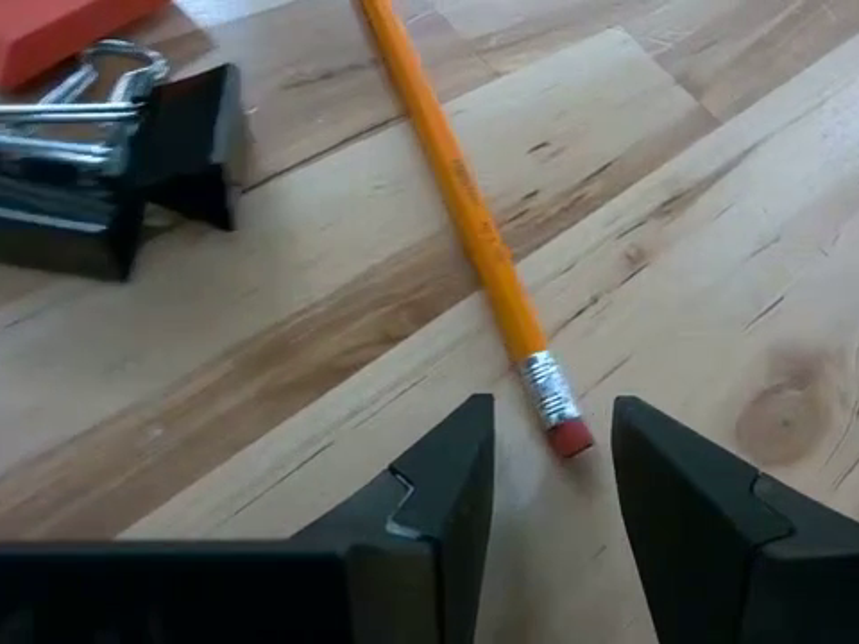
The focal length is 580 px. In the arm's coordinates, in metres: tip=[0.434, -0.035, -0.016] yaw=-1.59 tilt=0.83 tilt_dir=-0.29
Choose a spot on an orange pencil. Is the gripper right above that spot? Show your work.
Orange pencil: at (525, 338)
Spot straight below the gripper: (563, 428)
Error right in the image ≈ -0.008 m
Error up in the image ≈ 0.016 m
Image right, in the arm's axes = (cos(yaw), sin(yaw)) = (cos(-1.59), sin(-1.59)) = (-0.019, -1.000)
Image up, in the arm's axes = (-sin(yaw), cos(yaw)) = (1.000, -0.019)
Move = error right × image right + error up × image up = -0.008 × (-0.019, -1.000) + 0.016 × (1.000, -0.019) = (0.016, 0.008) m
Goal = tip + move = (0.434, -0.035) + (0.016, 0.008) = (0.450, -0.027) m
Distance to move = √(0.016² + 0.008²) = 0.018 m
Lined up (within 0.02 m)? 0.018 < 0.02, so yes
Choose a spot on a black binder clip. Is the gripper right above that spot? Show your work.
Black binder clip: at (38, 197)
Spot straight below the gripper: (563, 428)
Error right in the image ≈ -0.093 m
Error up in the image ≈ 0.029 m
Image right, in the arm's axes = (cos(yaw), sin(yaw)) = (cos(-1.59), sin(-1.59)) = (-0.019, -1.000)
Image up, in the arm's axes = (-sin(yaw), cos(yaw)) = (1.000, -0.019)
Move = error right × image right + error up × image up = -0.093 × (-0.019, -1.000) + 0.029 × (1.000, -0.019) = (0.031, 0.092) m
Goal = tip + move = (0.434, -0.035) + (0.031, 0.092) = (0.465, 0.057) m
Distance to move = √(0.031² + 0.092²) = 0.097 m
Lined up (within 0.02 m)? 0.097 ≥ 0.02, so no
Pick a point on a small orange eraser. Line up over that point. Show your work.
Small orange eraser: at (8, 38)
Spot straight below the gripper: (563, 428)
Error right in the image ≈ -0.106 m
Error up in the image ≈ 0.061 m
Image right, in the arm's axes = (cos(yaw), sin(yaw)) = (cos(-1.59), sin(-1.59)) = (-0.019, -1.000)
Image up, in the arm's axes = (-sin(yaw), cos(yaw)) = (1.000, -0.019)
Move = error right × image right + error up × image up = -0.106 × (-0.019, -1.000) + 0.061 × (1.000, -0.019) = (0.063, 0.105) m
Goal = tip + move = (0.434, -0.035) + (0.063, 0.105) = (0.497, 0.070) m
Distance to move = √(0.063² + 0.105²) = 0.122 m
Lined up before the move (within 0.02 m)? 0.122 ≥ 0.02, so no
